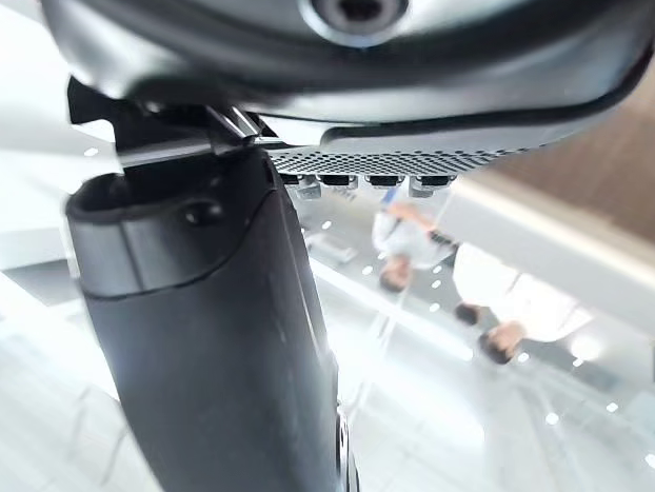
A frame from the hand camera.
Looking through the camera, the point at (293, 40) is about 4.6 centimetres away.
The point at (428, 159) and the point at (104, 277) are 7.4 centimetres apart.
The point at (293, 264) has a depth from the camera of 7.4 centimetres.
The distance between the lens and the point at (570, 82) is 4.9 centimetres.
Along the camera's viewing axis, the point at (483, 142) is 6.4 centimetres out.
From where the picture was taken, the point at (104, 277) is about 5.8 centimetres away.
